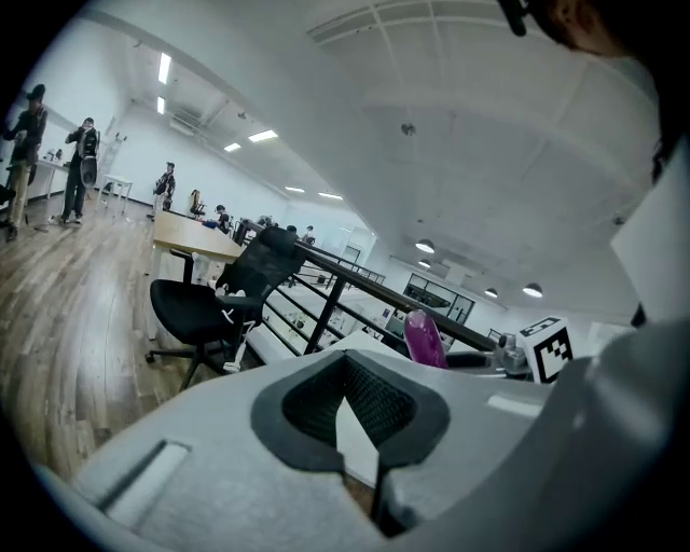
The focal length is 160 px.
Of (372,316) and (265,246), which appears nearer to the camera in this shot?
(265,246)

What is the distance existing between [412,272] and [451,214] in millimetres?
3942

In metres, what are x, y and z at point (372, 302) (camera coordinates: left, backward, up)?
(-1.378, -7.884, -1.421)

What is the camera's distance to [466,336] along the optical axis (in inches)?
26.28

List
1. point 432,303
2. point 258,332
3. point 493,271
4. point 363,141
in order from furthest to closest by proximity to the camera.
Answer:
point 432,303 → point 493,271 → point 363,141 → point 258,332

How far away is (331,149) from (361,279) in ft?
7.848

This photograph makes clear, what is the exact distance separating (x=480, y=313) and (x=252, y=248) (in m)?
9.232

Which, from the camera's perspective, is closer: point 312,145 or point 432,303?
point 312,145

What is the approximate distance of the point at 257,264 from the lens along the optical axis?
109.8 cm

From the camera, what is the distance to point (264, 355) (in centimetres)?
119.1

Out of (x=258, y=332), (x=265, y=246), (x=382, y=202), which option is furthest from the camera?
(x=382, y=202)

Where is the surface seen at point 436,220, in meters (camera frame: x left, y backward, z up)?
(-2.834, -4.520, 1.654)

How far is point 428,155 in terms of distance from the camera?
2521 mm

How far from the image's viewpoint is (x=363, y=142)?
2.431m

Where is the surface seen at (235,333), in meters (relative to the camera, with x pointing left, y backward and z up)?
(0.543, -0.695, -0.300)

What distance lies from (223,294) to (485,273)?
865.6cm

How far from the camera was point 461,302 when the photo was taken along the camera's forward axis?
273.50 inches

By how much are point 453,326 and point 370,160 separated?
3280 mm

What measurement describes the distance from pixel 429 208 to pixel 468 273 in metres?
3.801

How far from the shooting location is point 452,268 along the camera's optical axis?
6095 mm

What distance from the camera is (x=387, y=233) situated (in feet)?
18.805

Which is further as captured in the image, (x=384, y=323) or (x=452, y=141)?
(x=384, y=323)

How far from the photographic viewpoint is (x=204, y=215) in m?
4.814
